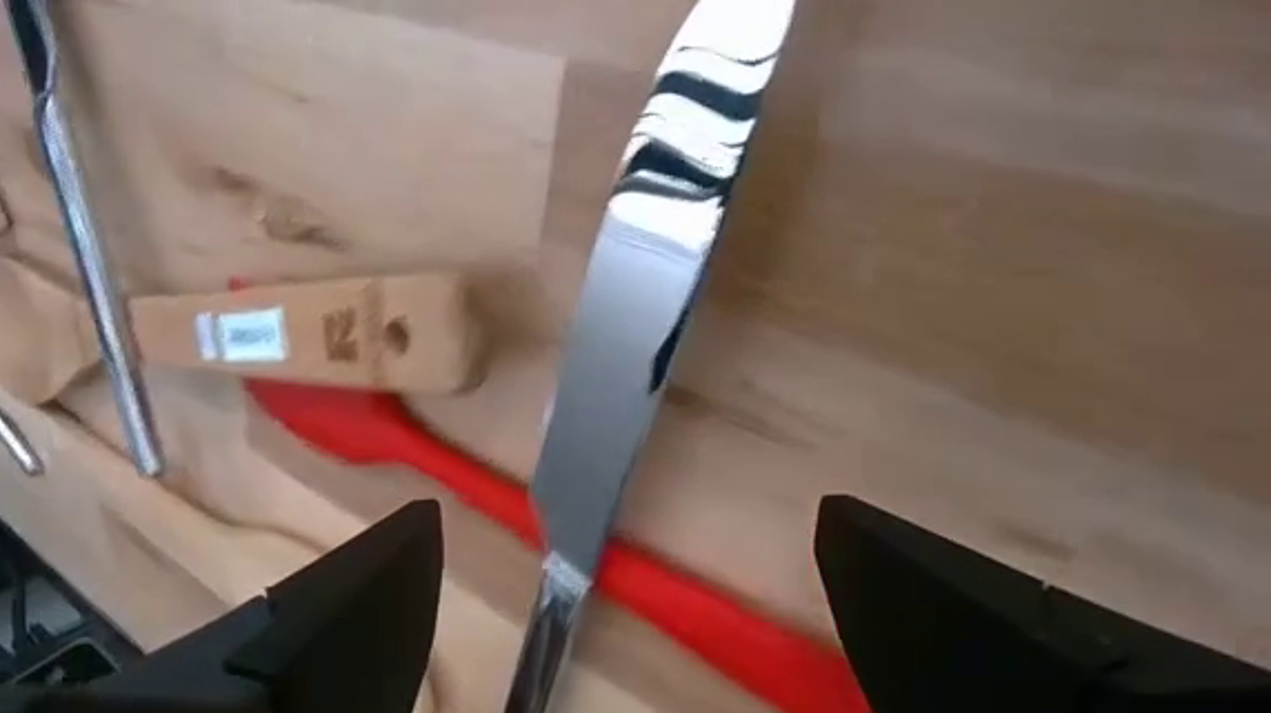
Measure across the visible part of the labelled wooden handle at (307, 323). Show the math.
Actual span ≈ 2.4 cm
Edges: (307, 283), (307, 383)
Span in pixels = 383 − 283 = 100 px
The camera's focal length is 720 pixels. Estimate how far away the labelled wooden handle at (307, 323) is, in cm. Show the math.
Distance = focal length × actual span / span in pixels = 720 × 2.4 / 100 = 17.3 cm
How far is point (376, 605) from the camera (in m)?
0.078
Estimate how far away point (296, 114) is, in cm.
16.5
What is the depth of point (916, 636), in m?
0.081
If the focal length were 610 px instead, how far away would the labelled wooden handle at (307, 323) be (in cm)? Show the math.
Distance = focal length × actual span / span in pixels = 610 × 2.4 / 100 = 14.6 cm
